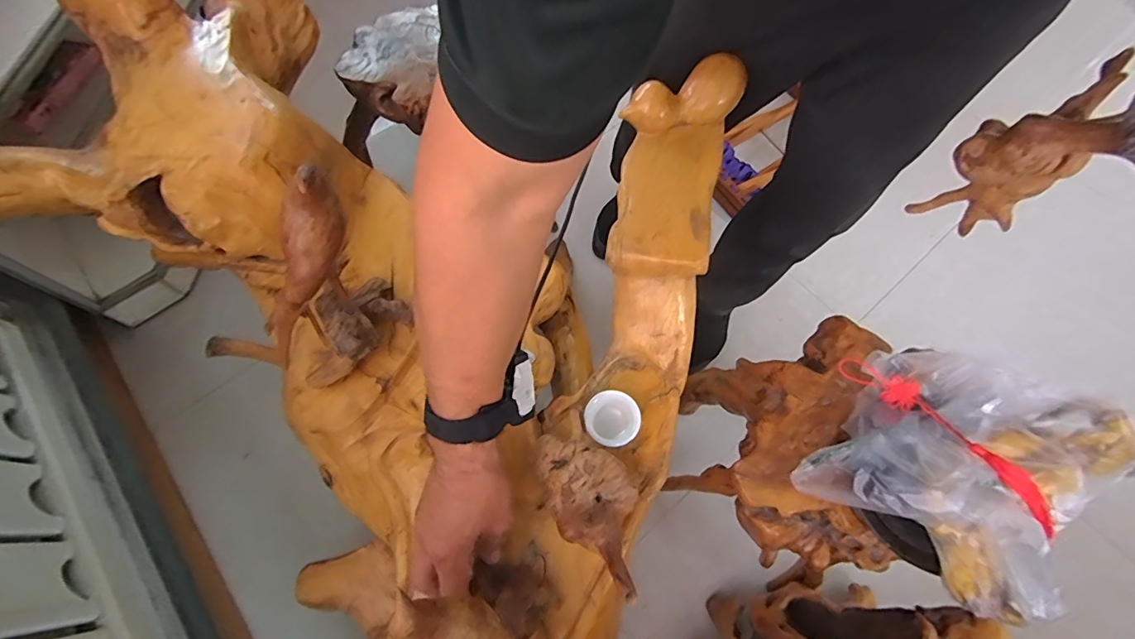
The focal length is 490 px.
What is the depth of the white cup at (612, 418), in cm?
56.3
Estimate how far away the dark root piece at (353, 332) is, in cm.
56.4
